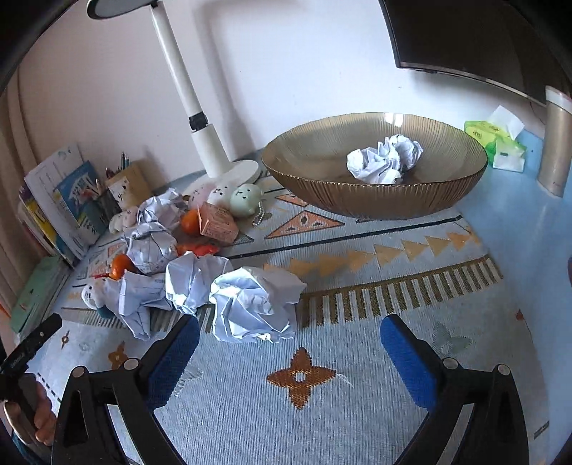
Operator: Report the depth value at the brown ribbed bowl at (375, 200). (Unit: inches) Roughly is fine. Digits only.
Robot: 6
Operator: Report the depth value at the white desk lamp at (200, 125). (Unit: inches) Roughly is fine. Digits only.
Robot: 13
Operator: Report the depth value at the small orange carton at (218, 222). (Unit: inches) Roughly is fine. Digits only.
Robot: 9
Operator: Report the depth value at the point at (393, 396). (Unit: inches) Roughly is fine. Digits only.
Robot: 4
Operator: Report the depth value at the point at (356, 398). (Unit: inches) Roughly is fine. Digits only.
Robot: 4
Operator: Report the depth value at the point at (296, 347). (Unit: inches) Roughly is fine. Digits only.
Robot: 6
